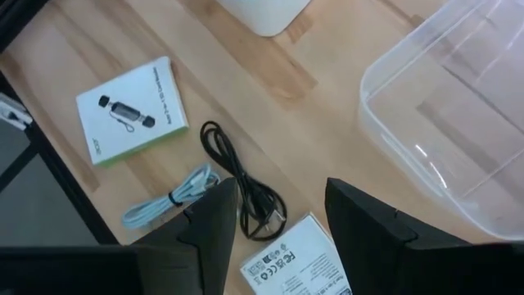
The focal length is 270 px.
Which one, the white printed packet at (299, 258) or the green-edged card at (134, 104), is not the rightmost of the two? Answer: the green-edged card
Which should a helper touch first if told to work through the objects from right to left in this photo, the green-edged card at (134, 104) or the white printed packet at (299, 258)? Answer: the white printed packet
